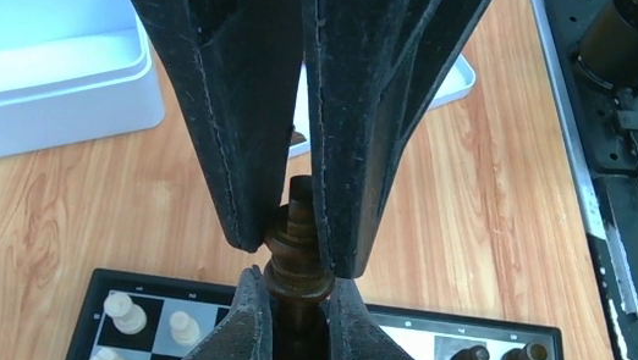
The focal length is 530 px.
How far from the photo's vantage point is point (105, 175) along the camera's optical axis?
0.362 metres

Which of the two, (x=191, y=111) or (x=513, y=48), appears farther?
(x=513, y=48)

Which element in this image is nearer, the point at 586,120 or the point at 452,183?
the point at 452,183

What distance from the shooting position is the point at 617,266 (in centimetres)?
35.7

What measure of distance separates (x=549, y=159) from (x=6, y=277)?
382 millimetres

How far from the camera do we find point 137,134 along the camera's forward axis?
38.1 centimetres

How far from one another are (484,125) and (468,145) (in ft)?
0.082

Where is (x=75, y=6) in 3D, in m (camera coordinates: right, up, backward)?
(-0.180, 0.128, -0.397)

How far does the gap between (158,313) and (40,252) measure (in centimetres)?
9.5

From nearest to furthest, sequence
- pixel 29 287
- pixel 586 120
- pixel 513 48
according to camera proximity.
pixel 29 287
pixel 586 120
pixel 513 48

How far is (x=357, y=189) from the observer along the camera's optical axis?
0.286ft

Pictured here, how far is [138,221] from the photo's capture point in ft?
1.135

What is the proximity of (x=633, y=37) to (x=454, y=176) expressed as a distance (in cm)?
16.2

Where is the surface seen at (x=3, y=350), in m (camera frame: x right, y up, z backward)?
(-0.184, -0.100, -0.296)

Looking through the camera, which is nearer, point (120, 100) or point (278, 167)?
point (278, 167)

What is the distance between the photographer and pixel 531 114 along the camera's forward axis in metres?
0.420

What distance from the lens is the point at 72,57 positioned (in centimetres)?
40.8

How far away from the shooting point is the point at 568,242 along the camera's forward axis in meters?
0.363

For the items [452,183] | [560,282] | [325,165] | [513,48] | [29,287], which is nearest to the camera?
[325,165]

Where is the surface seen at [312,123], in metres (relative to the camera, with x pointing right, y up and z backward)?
(-0.001, 0.009, -0.083)

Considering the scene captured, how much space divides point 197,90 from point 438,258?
0.289 metres

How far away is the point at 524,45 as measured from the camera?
1.501ft

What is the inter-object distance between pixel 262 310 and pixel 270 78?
4.7 centimetres
